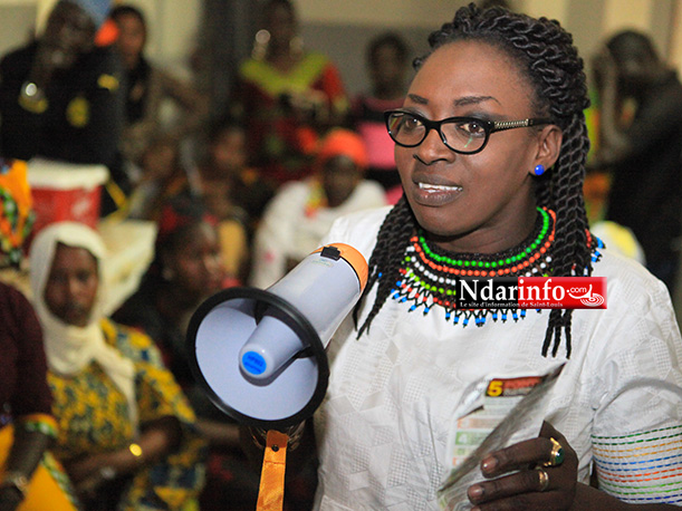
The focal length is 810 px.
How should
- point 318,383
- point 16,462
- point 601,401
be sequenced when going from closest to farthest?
point 318,383, point 601,401, point 16,462

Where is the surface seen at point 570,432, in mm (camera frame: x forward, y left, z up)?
(1321, -376, -289)

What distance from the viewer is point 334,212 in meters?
3.98

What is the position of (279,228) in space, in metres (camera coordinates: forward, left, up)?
(3.94, 0.30, 0.13)

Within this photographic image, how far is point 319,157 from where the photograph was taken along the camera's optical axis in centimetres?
419

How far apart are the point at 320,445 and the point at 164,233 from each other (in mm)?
1935

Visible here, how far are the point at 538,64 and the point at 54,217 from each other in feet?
6.49

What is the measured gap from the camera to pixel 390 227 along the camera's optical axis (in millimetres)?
1474

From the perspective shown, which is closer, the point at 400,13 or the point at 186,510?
the point at 186,510

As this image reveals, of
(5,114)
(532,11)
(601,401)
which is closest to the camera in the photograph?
(601,401)

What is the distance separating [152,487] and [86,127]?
127 centimetres

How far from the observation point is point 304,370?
110cm

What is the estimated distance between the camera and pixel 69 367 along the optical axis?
2576mm

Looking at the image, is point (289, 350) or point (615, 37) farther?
point (615, 37)

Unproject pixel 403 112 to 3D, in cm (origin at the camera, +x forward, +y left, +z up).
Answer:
(129, -10, 23)

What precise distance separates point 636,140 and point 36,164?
2.57m

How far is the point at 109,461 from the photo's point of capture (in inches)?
101

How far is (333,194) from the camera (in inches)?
159

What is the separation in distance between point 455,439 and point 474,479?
0.08m

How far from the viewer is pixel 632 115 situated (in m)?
3.83

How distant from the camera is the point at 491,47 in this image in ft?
4.22

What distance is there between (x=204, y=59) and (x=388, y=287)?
145 inches

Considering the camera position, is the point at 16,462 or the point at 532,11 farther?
the point at 532,11
